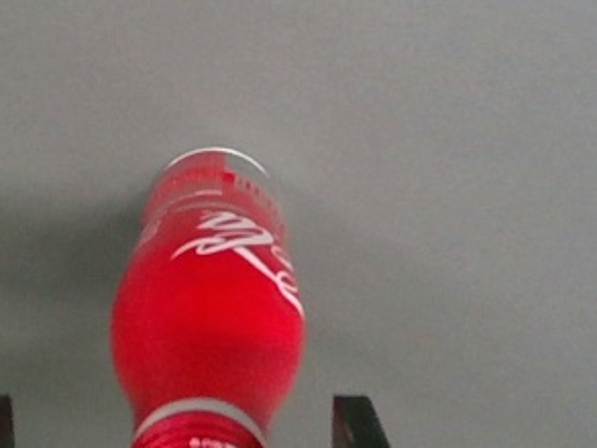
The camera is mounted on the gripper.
[request] Is the gap between the camera and the surface at (174, 174) smaller than 70 centimeters? (Y/N)
[reply] Y
[request] Quick one: depth of the surface at (19, 108), in centimetres?
[reply] 29.7 centimeters
[request] Please tell me the depth of the surface at (424, 7) as seen from the camera. Use centimetres.
[reply] 30.2 centimeters
[request] Which sits further from the lens, the surface at (282, 3) or the surface at (341, 389)?
[reply] The surface at (341, 389)
